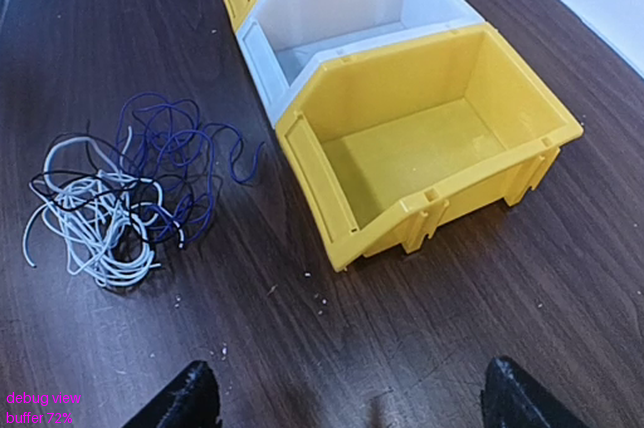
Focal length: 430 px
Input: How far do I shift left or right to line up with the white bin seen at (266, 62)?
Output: 6.6 cm left
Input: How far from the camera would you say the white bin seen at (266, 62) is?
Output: approximately 33.7 cm
